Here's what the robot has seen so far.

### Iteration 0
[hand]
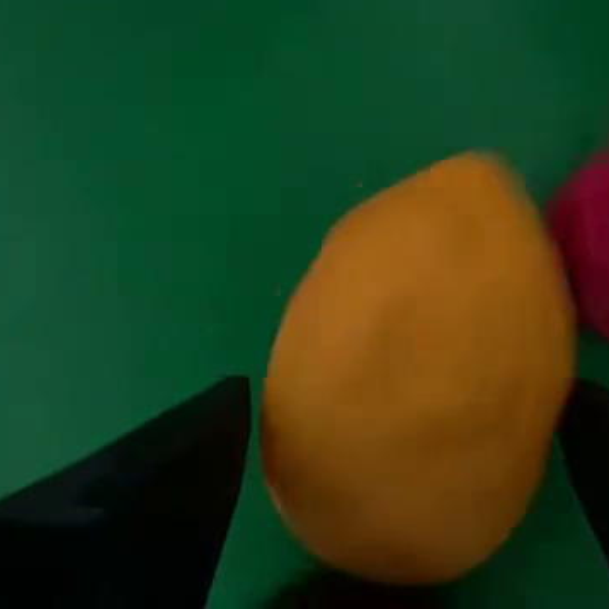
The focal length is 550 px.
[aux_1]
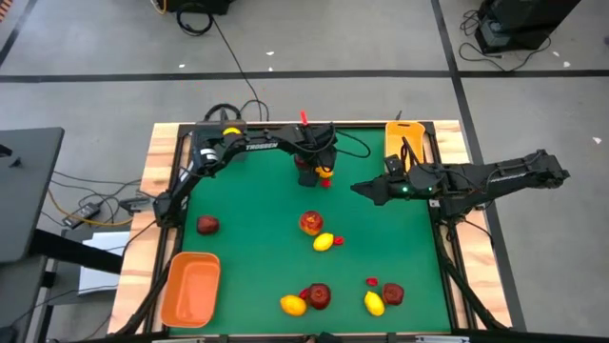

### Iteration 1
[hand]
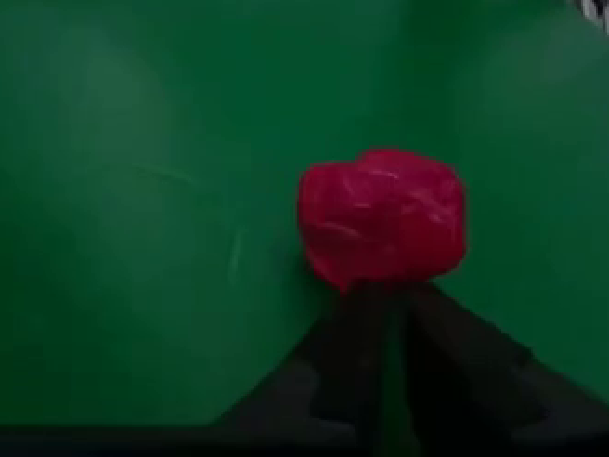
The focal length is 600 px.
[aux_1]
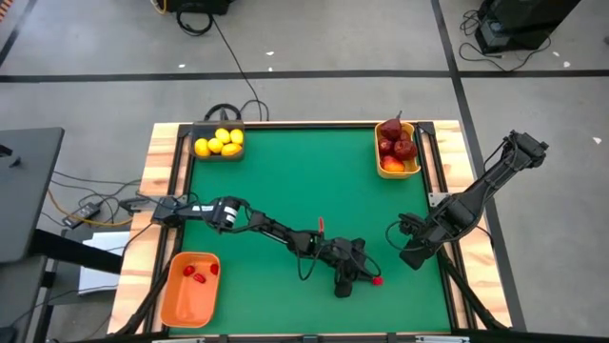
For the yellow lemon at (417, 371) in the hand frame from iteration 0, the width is 0.052 meters.
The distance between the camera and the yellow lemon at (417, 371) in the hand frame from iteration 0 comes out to 0.087 meters.
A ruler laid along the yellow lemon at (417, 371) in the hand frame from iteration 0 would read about 0.081 meters.
